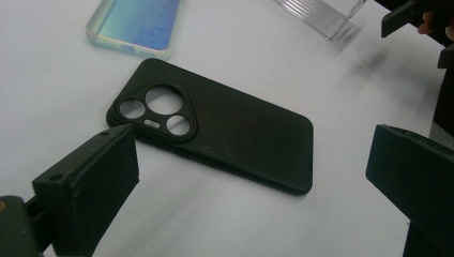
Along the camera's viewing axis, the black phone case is 188 mm out.
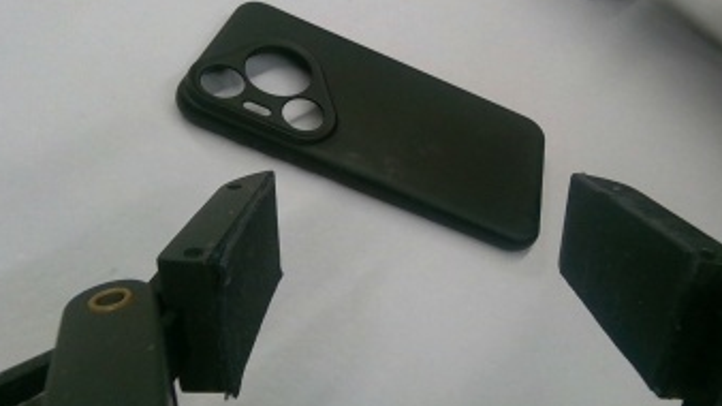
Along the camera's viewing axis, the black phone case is 208 mm out.
